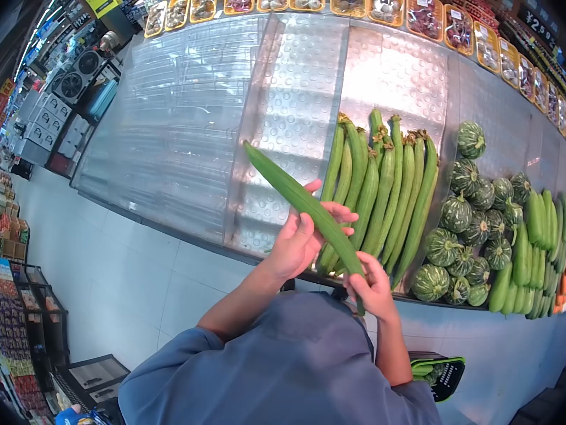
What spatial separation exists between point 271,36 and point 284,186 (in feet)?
1.830

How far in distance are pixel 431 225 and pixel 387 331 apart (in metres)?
0.345

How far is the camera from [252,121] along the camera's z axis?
1.986ft

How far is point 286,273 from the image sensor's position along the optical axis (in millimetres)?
328

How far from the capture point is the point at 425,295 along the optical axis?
0.496 m

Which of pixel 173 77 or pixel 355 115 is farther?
pixel 173 77

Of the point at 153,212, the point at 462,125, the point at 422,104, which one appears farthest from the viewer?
the point at 153,212

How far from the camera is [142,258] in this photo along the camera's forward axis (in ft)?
5.653

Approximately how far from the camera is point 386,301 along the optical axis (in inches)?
13.60

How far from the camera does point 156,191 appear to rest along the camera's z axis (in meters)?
0.734

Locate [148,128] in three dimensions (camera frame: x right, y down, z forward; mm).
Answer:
(-524, -328, 687)

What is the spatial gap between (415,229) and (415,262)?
4.50 inches

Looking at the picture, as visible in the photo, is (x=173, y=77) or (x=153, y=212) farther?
(x=153, y=212)

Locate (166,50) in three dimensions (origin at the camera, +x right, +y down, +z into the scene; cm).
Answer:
(-44.7, -63.0, 57.9)

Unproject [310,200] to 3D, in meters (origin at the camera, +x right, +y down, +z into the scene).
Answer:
(0.037, -0.017, 0.295)

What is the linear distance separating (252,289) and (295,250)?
120 millimetres

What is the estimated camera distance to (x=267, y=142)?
621mm

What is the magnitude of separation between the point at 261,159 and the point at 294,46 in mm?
498

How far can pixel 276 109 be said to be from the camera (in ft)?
1.916

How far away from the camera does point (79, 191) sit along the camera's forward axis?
38.85 inches

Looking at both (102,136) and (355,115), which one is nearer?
(355,115)

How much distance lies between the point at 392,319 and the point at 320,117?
1.746 feet

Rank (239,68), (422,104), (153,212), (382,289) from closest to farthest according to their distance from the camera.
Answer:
(382,289)
(422,104)
(239,68)
(153,212)
